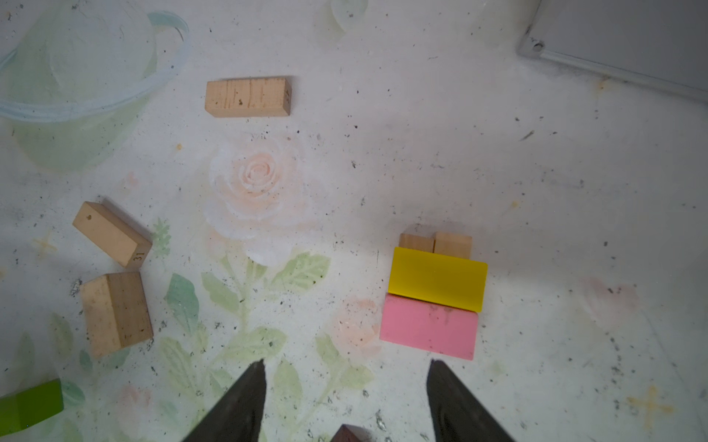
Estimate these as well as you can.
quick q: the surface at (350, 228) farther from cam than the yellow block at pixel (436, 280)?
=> Yes.
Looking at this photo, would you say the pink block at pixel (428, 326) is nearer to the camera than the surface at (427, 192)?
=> Yes.
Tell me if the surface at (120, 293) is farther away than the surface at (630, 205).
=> Yes.
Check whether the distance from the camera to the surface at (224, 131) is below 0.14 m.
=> No.
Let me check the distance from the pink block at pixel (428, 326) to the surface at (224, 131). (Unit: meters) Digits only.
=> 0.234
